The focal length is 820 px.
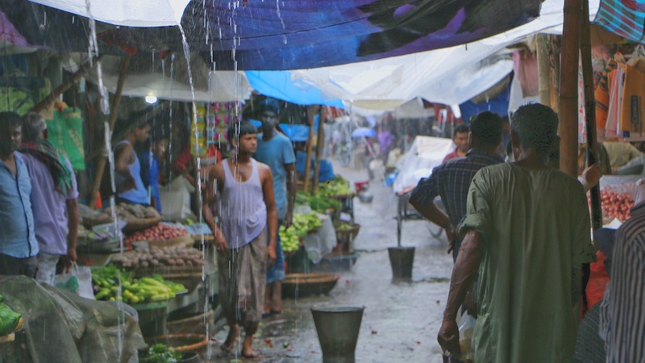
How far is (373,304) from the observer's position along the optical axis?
10.2 metres

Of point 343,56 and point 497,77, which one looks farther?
point 497,77

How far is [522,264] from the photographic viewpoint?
365 centimetres

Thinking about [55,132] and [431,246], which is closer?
[55,132]

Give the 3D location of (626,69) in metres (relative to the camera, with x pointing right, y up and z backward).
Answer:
(2.67, 0.98, -7.18)

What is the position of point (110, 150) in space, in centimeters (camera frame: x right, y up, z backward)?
(-230, 34, -884)

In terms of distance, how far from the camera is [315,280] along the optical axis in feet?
35.1

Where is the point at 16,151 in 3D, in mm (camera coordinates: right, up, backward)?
(-2365, 234, -6312)

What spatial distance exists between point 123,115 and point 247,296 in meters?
3.91

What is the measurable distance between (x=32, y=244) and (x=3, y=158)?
0.67 metres

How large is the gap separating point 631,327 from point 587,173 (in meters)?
2.01

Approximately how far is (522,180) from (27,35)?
3.67m

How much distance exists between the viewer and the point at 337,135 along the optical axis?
4488 centimetres

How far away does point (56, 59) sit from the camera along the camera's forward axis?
802 centimetres

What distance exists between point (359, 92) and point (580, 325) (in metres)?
7.02

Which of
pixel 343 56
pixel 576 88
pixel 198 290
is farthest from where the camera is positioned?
pixel 198 290

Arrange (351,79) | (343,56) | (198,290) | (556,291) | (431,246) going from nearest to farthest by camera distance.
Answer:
1. (556,291)
2. (343,56)
3. (198,290)
4. (351,79)
5. (431,246)

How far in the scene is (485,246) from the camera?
12.3 feet

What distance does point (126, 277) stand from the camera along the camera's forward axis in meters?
7.70

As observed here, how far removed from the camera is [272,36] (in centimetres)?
583

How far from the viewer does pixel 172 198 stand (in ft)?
39.0

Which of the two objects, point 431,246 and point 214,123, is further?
point 431,246

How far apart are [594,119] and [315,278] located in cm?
658
